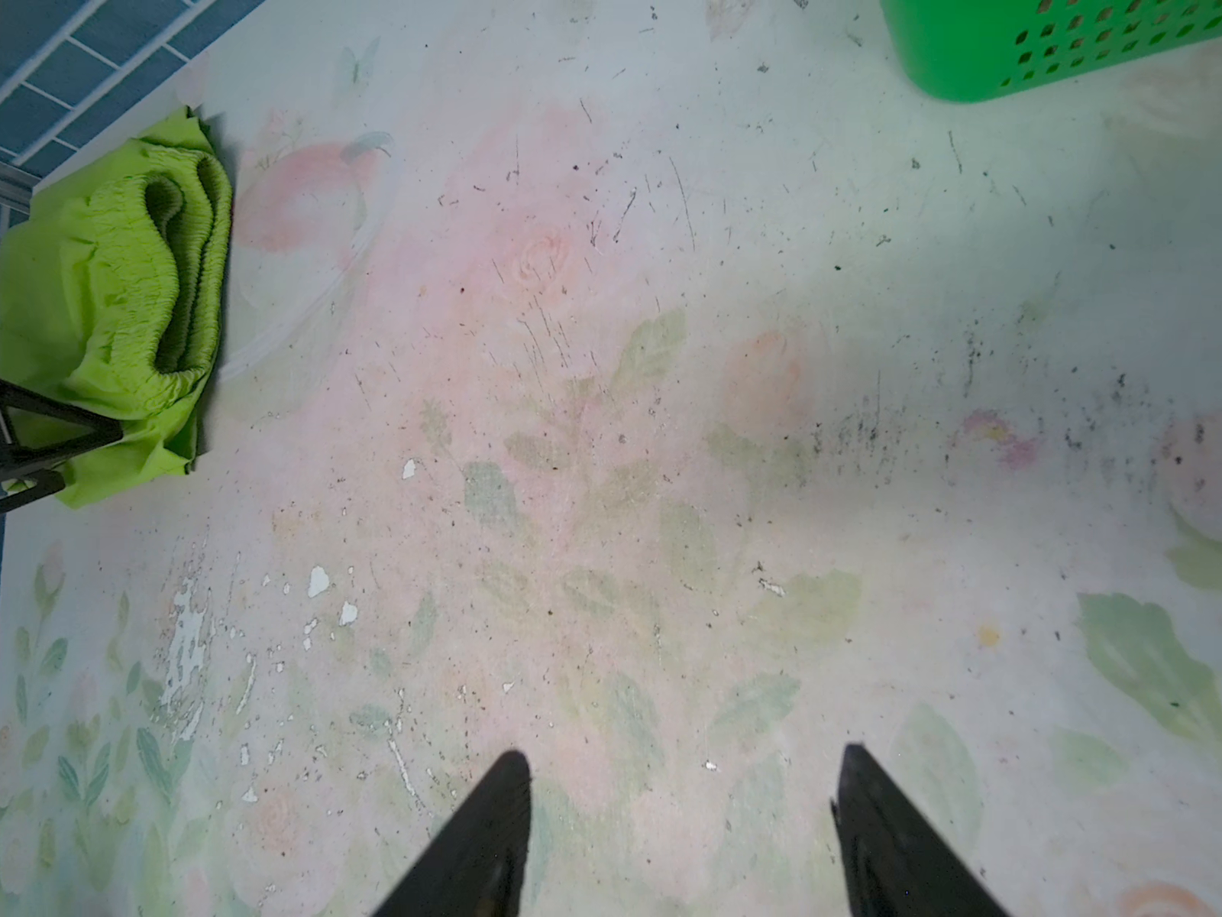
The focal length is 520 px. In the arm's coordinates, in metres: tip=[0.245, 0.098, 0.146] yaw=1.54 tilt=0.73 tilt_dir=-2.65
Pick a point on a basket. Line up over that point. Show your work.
Basket: at (1040, 49)
Spot straight below the gripper: (799, 650)
Error right in the picture ≈ 0.095 m
Error up in the picture ≈ 0.197 m
Picture right, in the arm's axes = (cos(yaw), sin(yaw)) = (cos(1.54), sin(1.54)) = (0.031, 1.000)
Picture up, in the arm's axes = (-sin(yaw), cos(yaw)) = (-1.000, 0.031)
Move = error right * picture right + error up * picture up = 0.095 * (0.031, 1.000) + 0.197 * (-1.000, 0.031) = (-0.194, 0.101) m
Goal = tip + move = (0.245, 0.098) + (-0.194, 0.101) = (0.051, 0.199) m
Length of the move = sqrt((-0.194)^2 + 0.101^2) = 0.219 m
Lined up before moving (within 0.02 m)? 0.219 >= 0.02, so no
